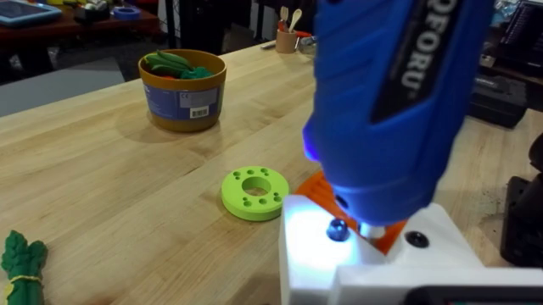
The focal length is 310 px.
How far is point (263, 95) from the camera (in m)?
0.625
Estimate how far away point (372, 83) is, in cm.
6.8
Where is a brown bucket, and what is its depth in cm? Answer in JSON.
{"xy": [183, 89], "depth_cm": 43.5}
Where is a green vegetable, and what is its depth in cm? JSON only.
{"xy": [18, 264], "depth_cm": 27.4}
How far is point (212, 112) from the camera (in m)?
0.489
